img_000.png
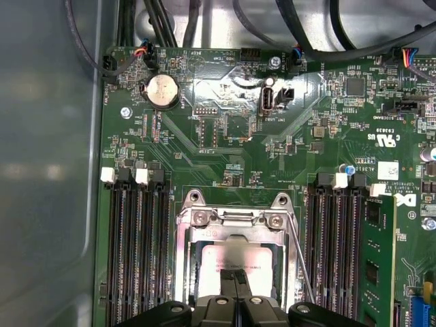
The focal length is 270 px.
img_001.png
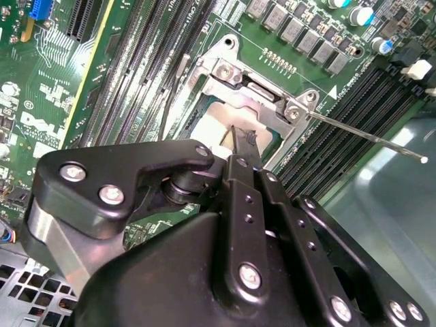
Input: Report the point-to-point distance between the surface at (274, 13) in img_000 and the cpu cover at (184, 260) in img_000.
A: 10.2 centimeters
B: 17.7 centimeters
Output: B
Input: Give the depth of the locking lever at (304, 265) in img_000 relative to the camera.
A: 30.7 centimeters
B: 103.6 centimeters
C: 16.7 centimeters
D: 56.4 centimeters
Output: C
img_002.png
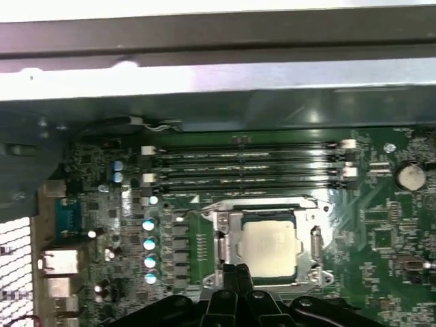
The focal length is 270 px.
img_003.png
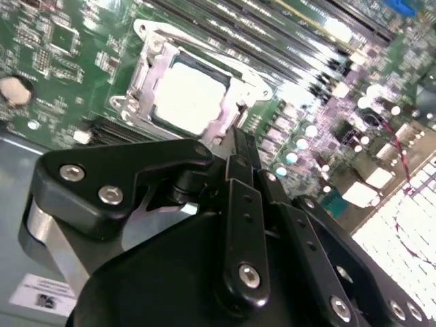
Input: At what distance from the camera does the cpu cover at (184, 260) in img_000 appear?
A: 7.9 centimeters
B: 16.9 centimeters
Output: B
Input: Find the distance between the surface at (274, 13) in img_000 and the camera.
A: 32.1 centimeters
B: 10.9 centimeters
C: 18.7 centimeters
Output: C
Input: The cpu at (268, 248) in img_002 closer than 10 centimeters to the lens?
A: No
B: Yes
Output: A
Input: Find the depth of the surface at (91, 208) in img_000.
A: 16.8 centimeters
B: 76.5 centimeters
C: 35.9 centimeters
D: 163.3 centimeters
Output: A
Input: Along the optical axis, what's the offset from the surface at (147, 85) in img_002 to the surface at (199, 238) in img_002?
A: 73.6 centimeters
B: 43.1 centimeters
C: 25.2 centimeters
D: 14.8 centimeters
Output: D
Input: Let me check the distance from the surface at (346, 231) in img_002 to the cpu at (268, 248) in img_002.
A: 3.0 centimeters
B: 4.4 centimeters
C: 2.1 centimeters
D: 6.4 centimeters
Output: D
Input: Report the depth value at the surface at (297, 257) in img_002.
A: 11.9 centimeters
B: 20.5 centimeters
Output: B
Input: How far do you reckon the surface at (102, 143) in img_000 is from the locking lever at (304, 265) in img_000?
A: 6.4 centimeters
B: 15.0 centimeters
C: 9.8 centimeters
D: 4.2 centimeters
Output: B
